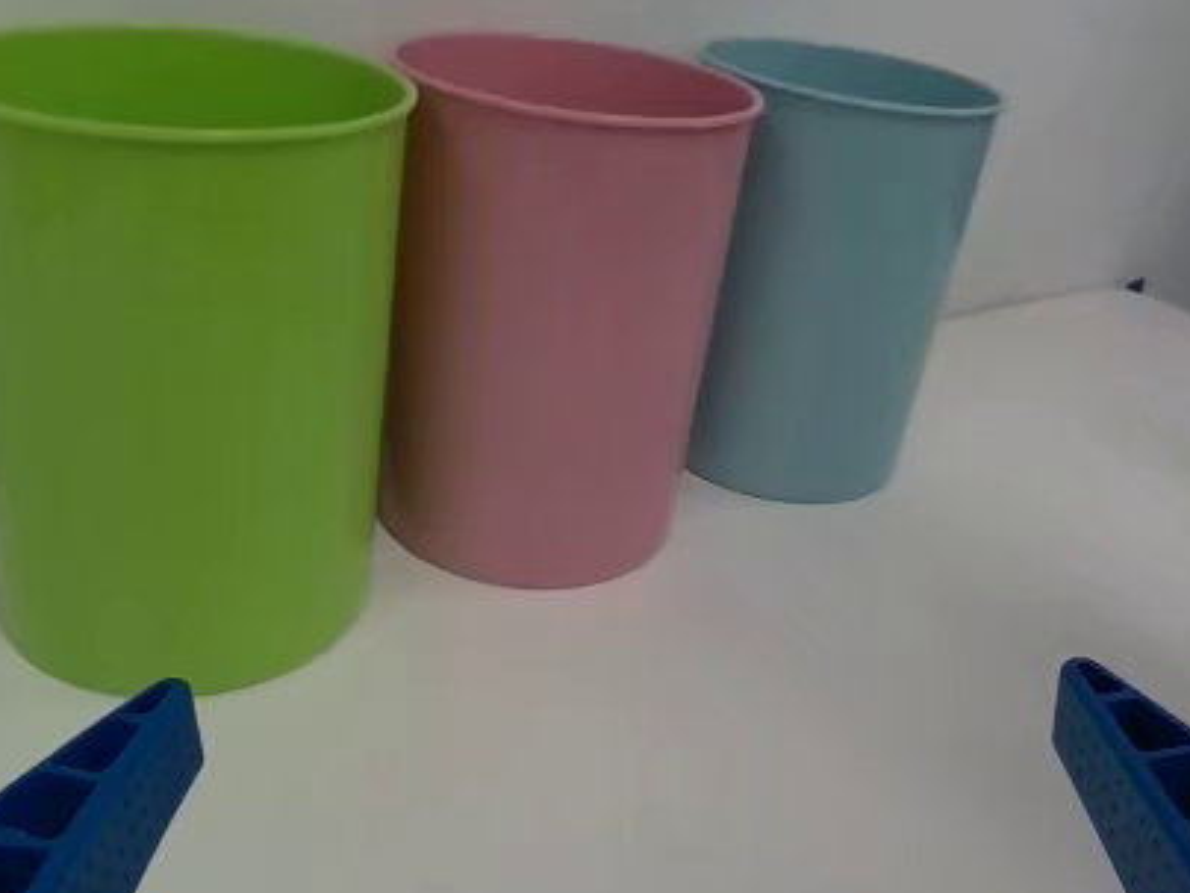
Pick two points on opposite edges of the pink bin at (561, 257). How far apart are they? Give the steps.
Actual size ≈ 26.8 cm
Opposite edges: (562, 583), (581, 44)
Apparent size = sqrt((581 - 562)^2 + (583 - 44)^2) = 539 px
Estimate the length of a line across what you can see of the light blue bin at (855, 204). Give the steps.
Actual size ≈ 26.1 cm
Opposite edges: (838, 498), (852, 50)
Apparent size = sqrt((852 - 838)^2 + (498 - 50)^2) = 448 px
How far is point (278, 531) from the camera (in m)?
0.433
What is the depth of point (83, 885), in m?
0.118
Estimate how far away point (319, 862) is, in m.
0.383
